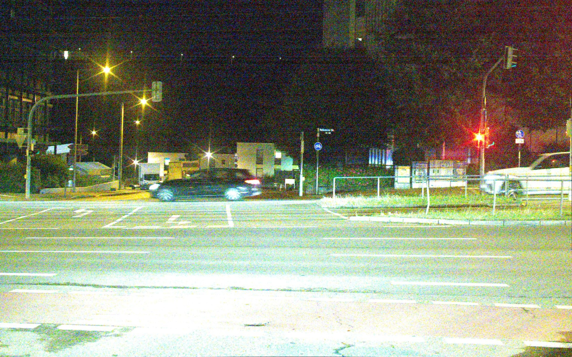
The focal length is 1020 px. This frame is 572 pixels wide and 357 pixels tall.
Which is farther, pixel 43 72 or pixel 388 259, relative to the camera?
pixel 43 72

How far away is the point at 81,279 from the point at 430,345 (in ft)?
19.6

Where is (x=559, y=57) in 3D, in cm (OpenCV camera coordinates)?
(1414, -600, 5234)

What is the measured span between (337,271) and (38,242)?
280 inches

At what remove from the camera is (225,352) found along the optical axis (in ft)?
27.7

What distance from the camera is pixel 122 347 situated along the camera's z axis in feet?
28.2

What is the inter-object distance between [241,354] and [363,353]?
1056 mm

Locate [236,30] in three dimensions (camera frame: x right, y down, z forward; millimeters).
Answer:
(-1460, -4371, 31004)

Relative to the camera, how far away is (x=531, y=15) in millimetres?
53572

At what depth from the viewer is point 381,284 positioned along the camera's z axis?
1348 centimetres

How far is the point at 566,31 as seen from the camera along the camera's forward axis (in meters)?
52.1

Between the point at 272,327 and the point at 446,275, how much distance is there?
17.0ft

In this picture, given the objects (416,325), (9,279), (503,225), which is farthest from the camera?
(503,225)

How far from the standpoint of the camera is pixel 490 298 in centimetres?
1238

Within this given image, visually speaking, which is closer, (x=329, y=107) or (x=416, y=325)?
(x=416, y=325)

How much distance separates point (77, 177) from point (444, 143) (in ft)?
90.0

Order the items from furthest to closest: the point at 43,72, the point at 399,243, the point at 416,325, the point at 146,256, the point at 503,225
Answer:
1. the point at 43,72
2. the point at 503,225
3. the point at 399,243
4. the point at 146,256
5. the point at 416,325

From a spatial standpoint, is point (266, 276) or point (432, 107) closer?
point (266, 276)

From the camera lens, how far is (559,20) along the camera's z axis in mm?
52759

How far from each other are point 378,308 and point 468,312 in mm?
972

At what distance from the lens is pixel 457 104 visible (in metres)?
51.0

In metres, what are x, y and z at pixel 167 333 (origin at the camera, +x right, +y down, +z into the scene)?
(-1.06, 1.44, 9.30)

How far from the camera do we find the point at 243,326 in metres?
9.72
